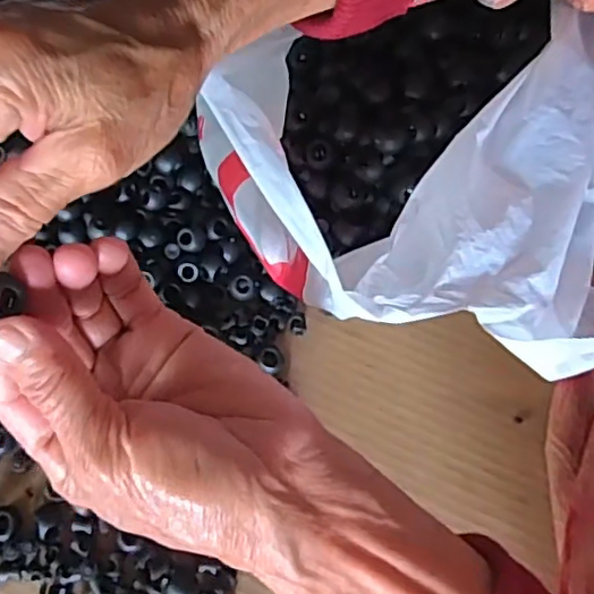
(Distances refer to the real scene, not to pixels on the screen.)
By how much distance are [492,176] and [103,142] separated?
171 mm

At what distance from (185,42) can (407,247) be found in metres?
0.114

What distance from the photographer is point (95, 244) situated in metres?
0.220

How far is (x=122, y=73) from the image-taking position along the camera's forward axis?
0.576ft

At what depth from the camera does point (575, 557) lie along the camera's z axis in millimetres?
318

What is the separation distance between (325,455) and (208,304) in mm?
162

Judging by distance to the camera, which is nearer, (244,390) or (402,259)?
(244,390)

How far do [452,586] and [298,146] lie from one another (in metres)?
0.196

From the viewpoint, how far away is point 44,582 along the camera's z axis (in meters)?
0.330

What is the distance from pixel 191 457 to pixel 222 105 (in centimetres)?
12.5

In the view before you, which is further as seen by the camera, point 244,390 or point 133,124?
point 244,390

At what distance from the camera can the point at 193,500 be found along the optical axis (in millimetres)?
206

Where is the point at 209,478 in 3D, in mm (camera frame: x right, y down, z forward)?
(-28, 51, 206)

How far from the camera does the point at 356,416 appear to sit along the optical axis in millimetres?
375

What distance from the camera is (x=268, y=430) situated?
0.738ft

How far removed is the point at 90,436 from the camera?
20.1cm

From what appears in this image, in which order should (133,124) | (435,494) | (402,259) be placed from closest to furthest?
(133,124), (402,259), (435,494)

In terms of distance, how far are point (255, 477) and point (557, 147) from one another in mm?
187

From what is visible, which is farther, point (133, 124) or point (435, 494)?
point (435, 494)

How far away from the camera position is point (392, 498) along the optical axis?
25.2 centimetres

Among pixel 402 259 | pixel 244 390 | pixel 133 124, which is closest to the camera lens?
pixel 133 124

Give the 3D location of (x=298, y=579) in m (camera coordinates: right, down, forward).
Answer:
(-0.002, 0.084, 0.225)

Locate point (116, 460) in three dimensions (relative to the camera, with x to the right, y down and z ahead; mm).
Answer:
(-55, 47, 201)
